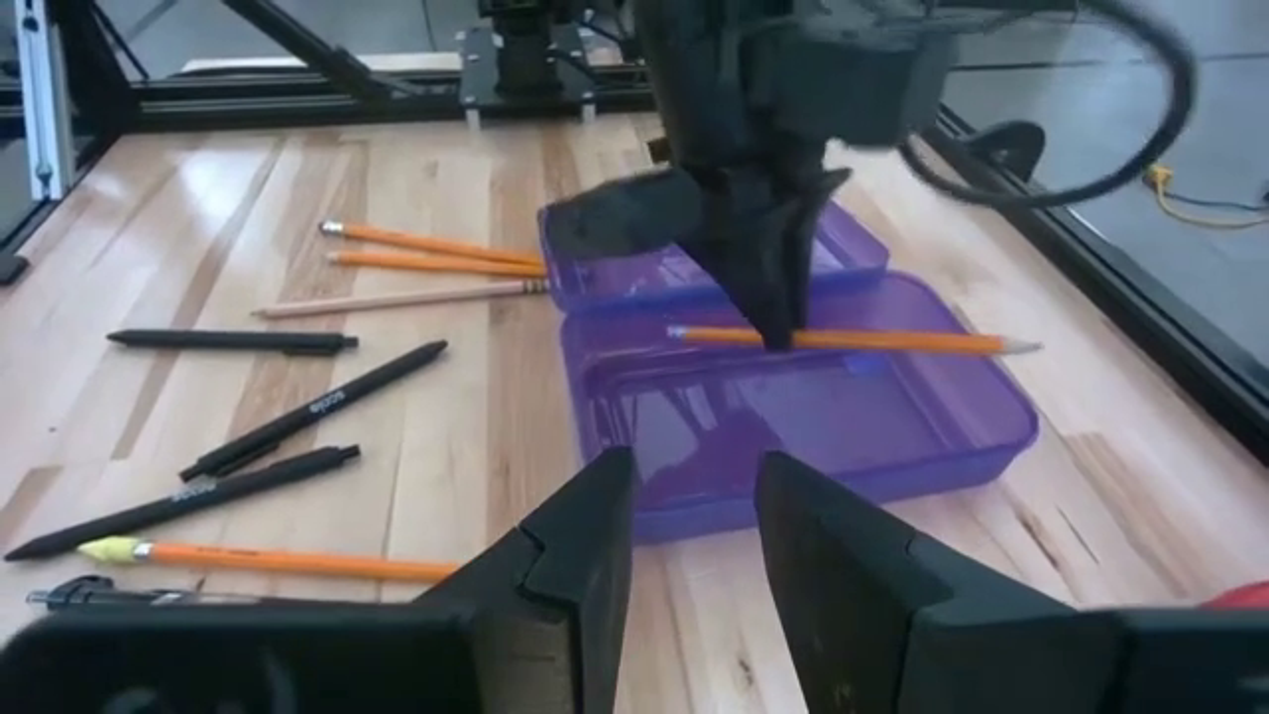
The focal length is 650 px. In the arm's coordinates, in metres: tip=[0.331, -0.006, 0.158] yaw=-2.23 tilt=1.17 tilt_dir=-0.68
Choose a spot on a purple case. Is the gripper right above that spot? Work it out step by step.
Purple case: at (796, 397)
Where the gripper would land: below the picture
Error right in the picture ≈ 0.086 m
Error up in the picture ≈ 0.183 m
Picture right, in the arm's axes = (cos(yaw), sin(yaw)) = (cos(-2.23), sin(-2.23)) = (-0.612, -0.790)
Picture up, in the arm's axes = (-sin(yaw), cos(yaw)) = (0.790, -0.612)
Move = error right × picture right + error up × picture up = 0.086 × (-0.612, -0.790) + 0.183 × (0.790, -0.612) = (0.092, -0.180) m
New position = tip + move = (0.331, -0.006) + (0.092, -0.180) = (0.423, -0.186) m
Length of the move = √(0.092² + (-0.180)²) = 0.202 m
Lined up (within 0.02 m)? 0.202 ≥ 0.02, so no
